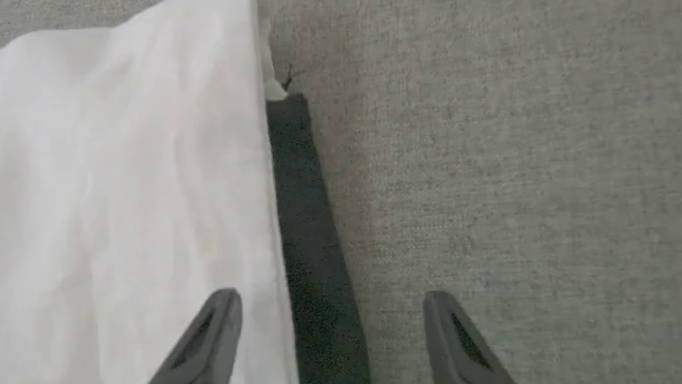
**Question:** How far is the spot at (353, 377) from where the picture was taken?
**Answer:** 0.121 m

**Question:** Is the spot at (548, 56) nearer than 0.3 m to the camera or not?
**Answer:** Yes

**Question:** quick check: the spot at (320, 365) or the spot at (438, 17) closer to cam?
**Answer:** The spot at (320, 365)

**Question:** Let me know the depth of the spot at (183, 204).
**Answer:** 0.125 m

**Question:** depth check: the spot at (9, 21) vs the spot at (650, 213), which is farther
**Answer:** The spot at (9, 21)

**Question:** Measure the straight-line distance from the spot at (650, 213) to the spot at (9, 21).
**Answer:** 0.258 m

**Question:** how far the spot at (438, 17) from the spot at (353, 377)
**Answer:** 0.109 m

